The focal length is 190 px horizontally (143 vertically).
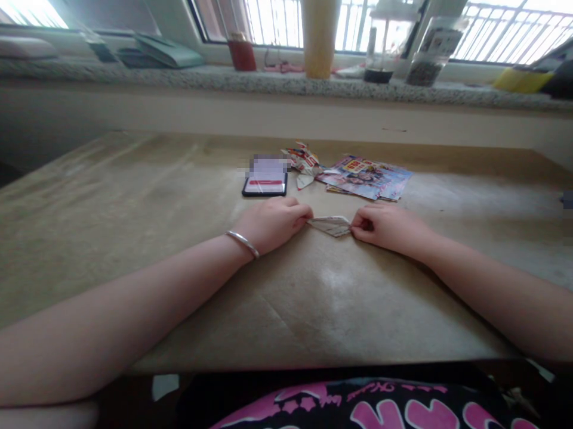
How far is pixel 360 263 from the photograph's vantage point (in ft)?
0.810

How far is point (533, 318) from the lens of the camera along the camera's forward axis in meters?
0.142

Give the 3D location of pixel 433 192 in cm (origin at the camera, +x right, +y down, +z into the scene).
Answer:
(29.7, -5.9, 33.7)

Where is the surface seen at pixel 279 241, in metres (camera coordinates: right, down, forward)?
(-0.007, 0.046, 0.248)

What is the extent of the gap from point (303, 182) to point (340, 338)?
31.7 cm

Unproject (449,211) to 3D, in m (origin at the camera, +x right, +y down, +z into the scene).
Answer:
(0.295, -0.007, 0.298)

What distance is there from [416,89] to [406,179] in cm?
25.3

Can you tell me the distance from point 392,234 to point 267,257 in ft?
0.570

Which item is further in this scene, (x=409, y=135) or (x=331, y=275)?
(x=409, y=135)

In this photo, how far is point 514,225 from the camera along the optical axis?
10.16 inches

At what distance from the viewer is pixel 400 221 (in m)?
0.215

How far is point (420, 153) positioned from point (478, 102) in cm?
16.6

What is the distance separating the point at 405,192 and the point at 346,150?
0.233 m

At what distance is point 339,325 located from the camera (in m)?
0.197

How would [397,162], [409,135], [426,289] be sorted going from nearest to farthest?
[426,289]
[397,162]
[409,135]

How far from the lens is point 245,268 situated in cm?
26.5

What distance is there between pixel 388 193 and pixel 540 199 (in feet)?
1.085

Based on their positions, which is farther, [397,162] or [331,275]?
[397,162]

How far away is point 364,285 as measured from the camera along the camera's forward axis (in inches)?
8.83

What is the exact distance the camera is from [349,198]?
34.1 centimetres

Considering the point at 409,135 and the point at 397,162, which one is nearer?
the point at 397,162

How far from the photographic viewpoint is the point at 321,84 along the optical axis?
390 mm

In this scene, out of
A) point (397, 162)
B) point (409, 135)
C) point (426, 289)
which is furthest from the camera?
point (409, 135)
